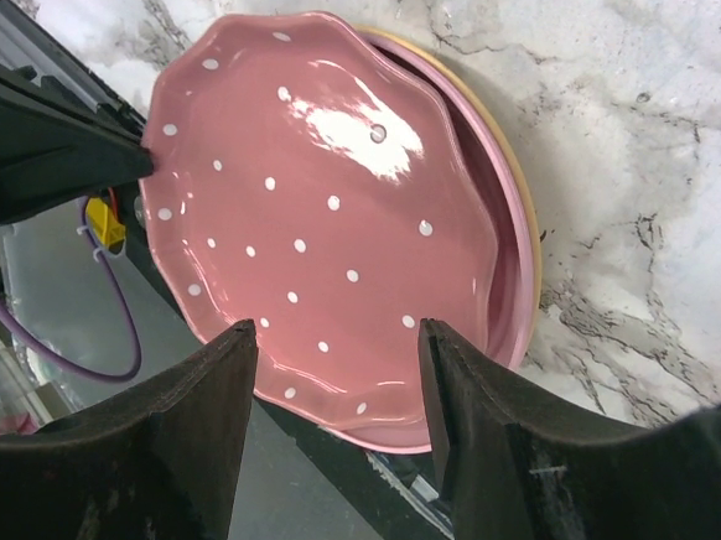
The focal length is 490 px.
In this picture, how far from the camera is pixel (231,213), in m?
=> 0.255 meters
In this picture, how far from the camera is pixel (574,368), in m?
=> 0.211 meters
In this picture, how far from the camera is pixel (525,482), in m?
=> 0.061 meters
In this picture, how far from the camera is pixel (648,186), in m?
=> 0.171 meters
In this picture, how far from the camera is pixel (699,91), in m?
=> 0.153 meters
